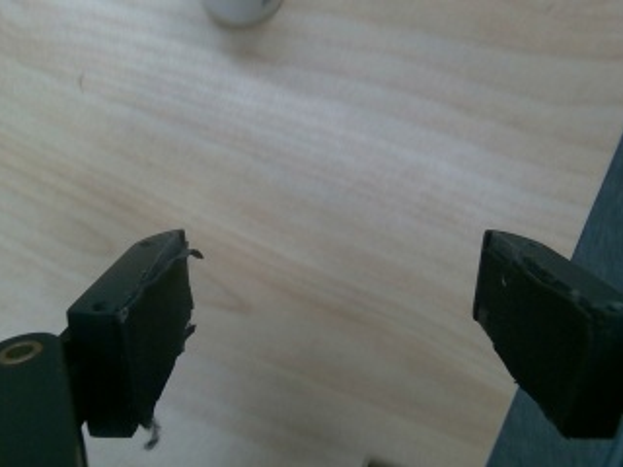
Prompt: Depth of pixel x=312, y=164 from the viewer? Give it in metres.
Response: 0.146 metres

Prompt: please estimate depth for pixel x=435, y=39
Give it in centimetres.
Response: 14.8 centimetres

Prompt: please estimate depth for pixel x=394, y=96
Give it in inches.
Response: 5.8 inches

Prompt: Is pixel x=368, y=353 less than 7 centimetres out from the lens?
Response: no

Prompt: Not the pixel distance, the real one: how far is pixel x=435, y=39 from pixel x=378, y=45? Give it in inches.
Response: 0.8 inches

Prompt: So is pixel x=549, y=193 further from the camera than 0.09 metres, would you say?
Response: yes

